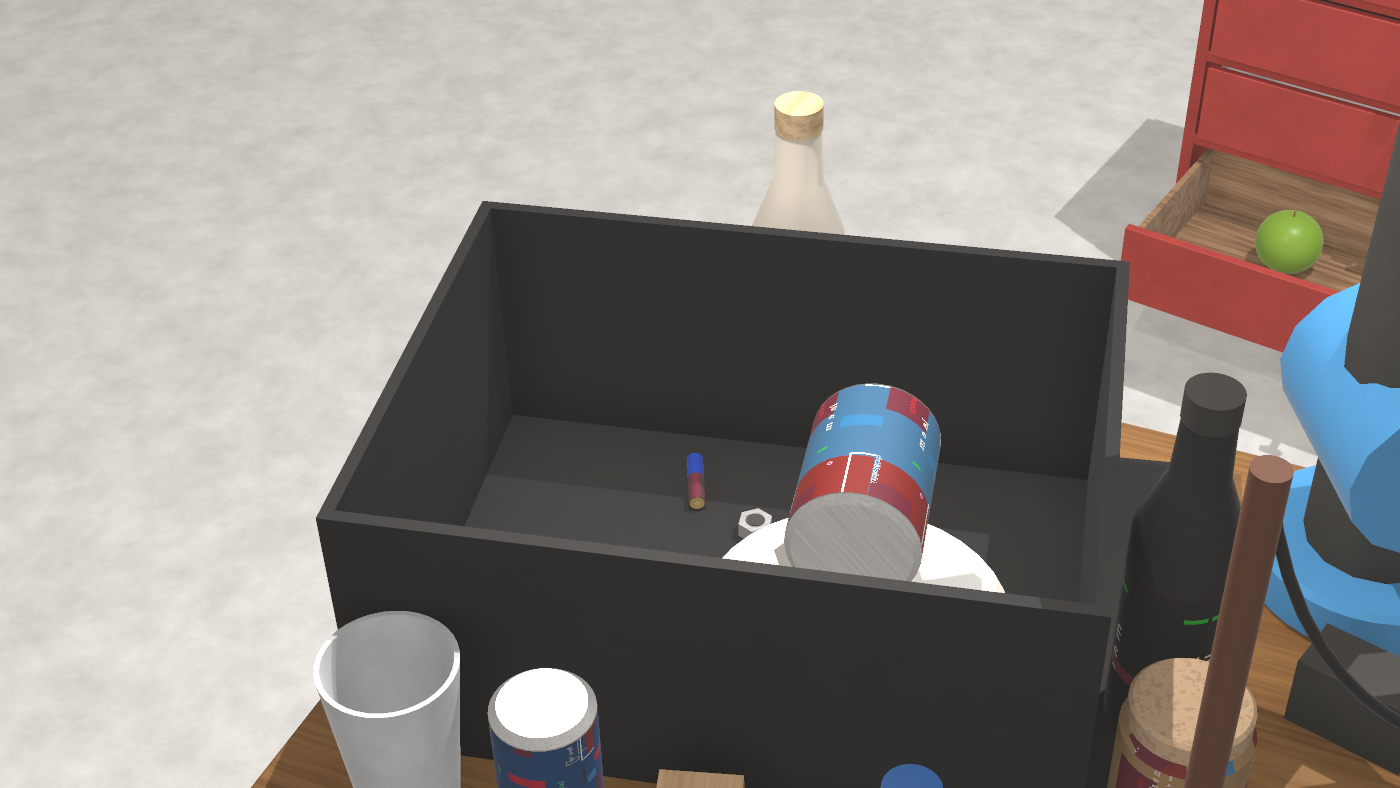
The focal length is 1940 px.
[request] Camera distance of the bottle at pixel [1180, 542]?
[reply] Roughly 98.8 centimetres.
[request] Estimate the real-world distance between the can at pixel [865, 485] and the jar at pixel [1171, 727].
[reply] Roughly 19.6 centimetres.
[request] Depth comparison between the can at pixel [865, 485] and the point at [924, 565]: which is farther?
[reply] The point at [924, 565].
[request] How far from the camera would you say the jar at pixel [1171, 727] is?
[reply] Roughly 96.0 centimetres.
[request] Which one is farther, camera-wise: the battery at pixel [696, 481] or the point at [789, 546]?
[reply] The battery at pixel [696, 481].
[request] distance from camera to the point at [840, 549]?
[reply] Roughly 103.0 centimetres.
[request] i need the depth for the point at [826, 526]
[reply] Roughly 102.3 centimetres.
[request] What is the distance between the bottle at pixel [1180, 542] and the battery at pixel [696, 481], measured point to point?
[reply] Roughly 35.4 centimetres.
